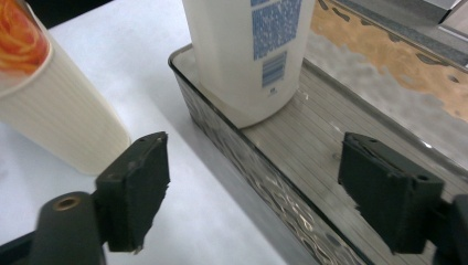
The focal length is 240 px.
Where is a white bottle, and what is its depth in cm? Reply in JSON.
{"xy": [248, 54], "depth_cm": 16.1}
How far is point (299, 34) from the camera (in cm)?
17.3
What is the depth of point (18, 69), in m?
0.123
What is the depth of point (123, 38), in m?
0.321
